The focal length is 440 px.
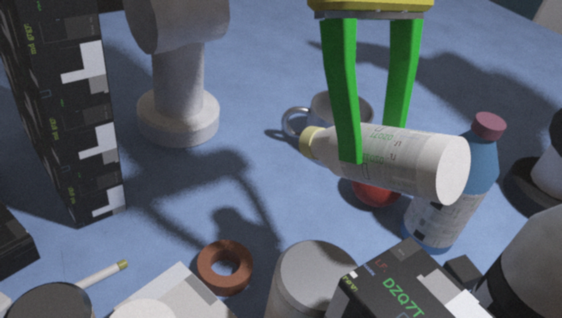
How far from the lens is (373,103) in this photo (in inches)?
29.94

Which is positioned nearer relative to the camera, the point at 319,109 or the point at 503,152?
the point at 319,109

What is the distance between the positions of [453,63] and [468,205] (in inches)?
21.16

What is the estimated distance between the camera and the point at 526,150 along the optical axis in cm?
72.0

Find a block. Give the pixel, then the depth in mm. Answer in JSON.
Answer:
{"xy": [463, 271], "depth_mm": 480}

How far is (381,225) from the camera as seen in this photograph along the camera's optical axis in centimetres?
55.3

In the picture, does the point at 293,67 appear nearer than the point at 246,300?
No

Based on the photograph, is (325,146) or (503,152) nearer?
(325,146)

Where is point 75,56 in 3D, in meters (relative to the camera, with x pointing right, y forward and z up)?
(-0.171, 0.364, 0.085)

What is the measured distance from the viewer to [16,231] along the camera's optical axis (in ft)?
1.413

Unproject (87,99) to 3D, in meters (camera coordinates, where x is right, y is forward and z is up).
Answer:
(-0.175, 0.395, 0.054)

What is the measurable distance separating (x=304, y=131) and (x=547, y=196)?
393 mm

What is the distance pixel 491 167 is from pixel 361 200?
167 mm

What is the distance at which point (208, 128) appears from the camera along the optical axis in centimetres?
60.7

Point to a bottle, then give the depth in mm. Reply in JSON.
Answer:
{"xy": [397, 160], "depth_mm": 312}

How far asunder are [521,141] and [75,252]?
0.692 metres

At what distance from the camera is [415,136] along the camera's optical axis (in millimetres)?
314

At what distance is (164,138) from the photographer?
590 mm

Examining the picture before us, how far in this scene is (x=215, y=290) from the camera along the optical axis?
444mm
